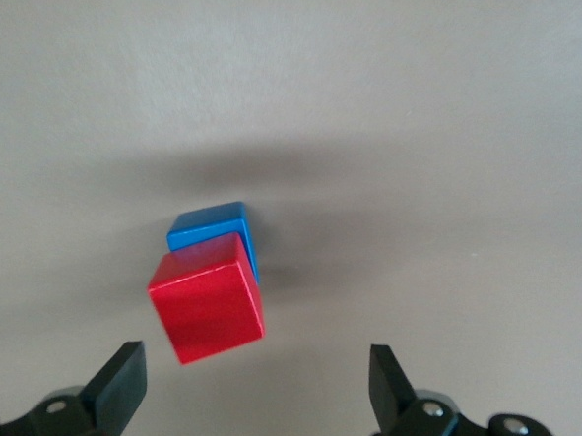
How far does pixel x=450, y=22 lie from the point of view of this shot? 10.6 in
Say the depth of pixel x=454, y=102. 11.2 in
Are the camera and pixel x=333, y=73 separated by more than 7.1 in? Yes
Distance of pixel x=454, y=102 relative to pixel x=333, y=73? 3.8 in
Say how far pixel x=128, y=322 is from pixel x=469, y=88. 12.4 in
Pixel x=128, y=322 — depth? 11.6 in
